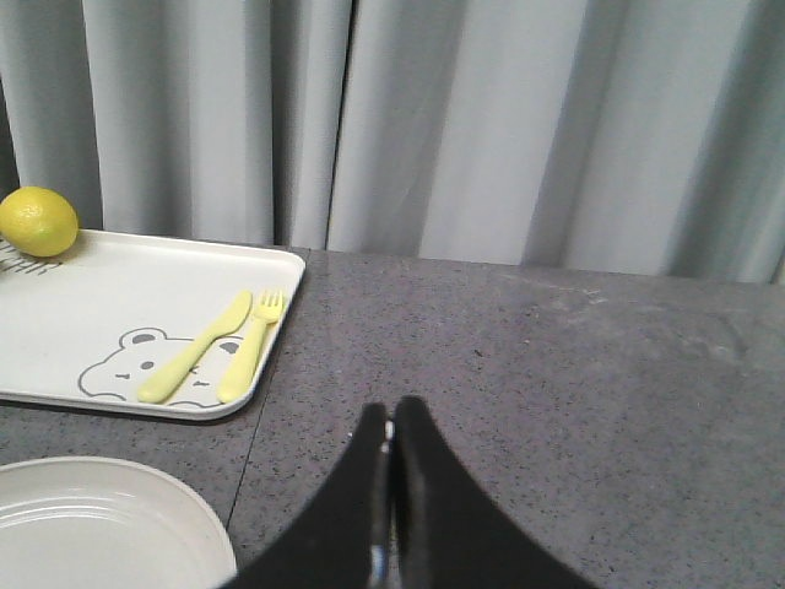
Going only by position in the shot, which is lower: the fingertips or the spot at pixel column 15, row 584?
In the shot, the spot at pixel column 15, row 584 appears lower than the fingertips.
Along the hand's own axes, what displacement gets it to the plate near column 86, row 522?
The fingertips will meet the plate near column 86, row 522 after a gripper-frame move of 16.8cm left, 16.7cm down and 16.4cm forward.
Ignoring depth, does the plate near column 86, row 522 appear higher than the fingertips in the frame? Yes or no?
No.
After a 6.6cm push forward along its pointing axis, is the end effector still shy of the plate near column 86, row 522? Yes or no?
Yes.
